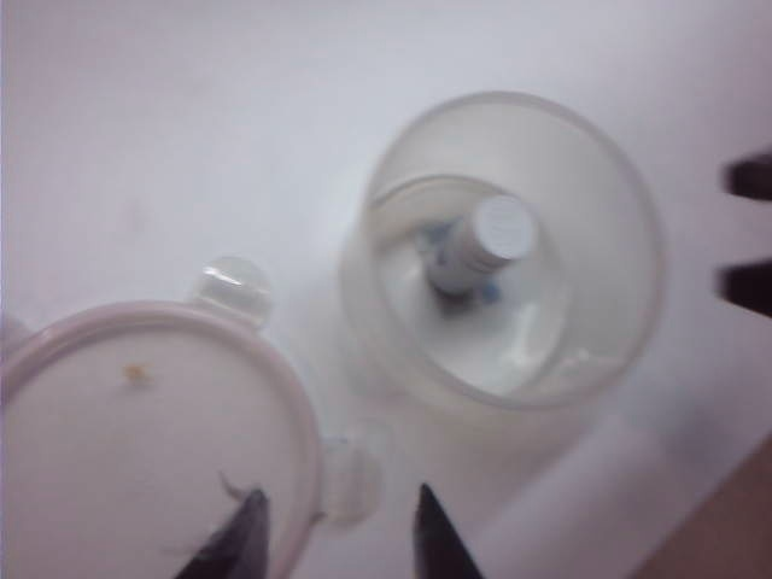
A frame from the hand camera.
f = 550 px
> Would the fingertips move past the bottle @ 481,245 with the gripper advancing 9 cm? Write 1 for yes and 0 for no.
0
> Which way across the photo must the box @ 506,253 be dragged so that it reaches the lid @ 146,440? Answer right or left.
left
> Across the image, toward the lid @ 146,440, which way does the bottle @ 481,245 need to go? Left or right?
left
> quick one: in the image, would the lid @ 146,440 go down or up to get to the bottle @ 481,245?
up
